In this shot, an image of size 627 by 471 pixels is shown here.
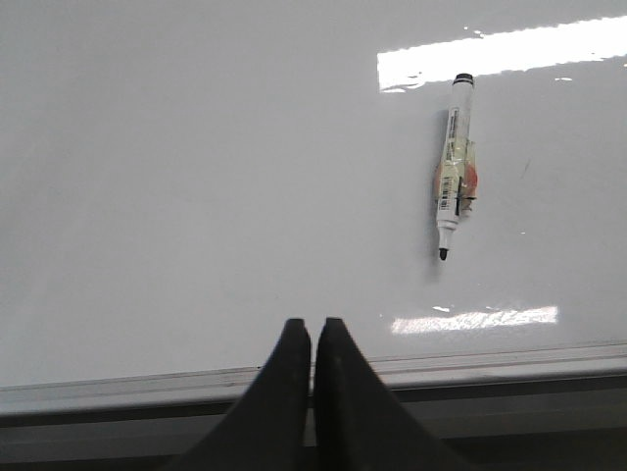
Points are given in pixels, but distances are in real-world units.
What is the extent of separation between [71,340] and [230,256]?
126mm

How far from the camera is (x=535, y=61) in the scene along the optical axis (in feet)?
1.241

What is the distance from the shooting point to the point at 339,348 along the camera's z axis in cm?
9.8

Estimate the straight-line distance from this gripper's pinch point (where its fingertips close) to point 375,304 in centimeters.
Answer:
22.5

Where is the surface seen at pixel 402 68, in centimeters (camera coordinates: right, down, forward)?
(7.0, -11.8, 38.7)

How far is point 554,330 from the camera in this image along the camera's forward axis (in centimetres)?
32.2

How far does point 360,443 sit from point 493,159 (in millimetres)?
326

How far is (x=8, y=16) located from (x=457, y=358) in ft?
1.566

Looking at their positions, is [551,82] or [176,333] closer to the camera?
[176,333]

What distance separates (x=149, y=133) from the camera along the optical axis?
39.0 cm

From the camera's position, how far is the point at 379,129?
374mm

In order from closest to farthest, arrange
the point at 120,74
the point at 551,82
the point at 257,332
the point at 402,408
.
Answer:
1. the point at 402,408
2. the point at 257,332
3. the point at 551,82
4. the point at 120,74

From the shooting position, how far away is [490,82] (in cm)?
37.6

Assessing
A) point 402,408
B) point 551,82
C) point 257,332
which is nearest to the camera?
point 402,408

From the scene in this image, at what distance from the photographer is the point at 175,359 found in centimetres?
33.6

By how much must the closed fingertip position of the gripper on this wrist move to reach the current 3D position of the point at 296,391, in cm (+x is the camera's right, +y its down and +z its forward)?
(-0.3, -0.3, -3.4)

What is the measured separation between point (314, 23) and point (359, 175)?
5.59 inches

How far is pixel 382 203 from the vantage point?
356mm

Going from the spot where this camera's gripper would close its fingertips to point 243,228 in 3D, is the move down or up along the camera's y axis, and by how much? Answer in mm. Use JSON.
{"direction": "up", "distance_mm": 24}

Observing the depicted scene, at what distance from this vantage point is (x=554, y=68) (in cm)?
37.5

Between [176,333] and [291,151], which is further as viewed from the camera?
[291,151]

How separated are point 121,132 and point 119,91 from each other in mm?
39

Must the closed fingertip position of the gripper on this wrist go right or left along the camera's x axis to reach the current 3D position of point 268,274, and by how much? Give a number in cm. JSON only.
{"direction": "left", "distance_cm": 3.2}

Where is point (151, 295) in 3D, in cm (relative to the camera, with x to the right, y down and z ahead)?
(-11.8, 5.8, 35.1)

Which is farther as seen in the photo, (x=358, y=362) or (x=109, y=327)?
(x=109, y=327)

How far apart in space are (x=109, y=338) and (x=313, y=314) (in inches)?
5.74

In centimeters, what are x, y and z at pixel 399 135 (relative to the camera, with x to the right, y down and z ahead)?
(6.5, -6.1, 37.0)
